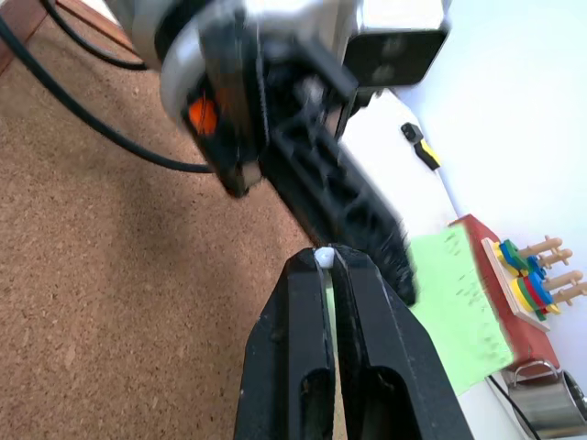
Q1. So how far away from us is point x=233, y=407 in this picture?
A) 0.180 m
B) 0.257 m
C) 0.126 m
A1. A) 0.180 m

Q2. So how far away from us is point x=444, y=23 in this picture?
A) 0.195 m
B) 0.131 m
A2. B) 0.131 m

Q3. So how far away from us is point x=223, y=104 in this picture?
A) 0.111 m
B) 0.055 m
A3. A) 0.111 m

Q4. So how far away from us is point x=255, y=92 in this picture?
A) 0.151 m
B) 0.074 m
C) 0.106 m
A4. C) 0.106 m

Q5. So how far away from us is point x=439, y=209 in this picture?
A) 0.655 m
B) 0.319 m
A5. A) 0.655 m

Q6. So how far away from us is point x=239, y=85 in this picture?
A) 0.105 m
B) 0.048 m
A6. A) 0.105 m

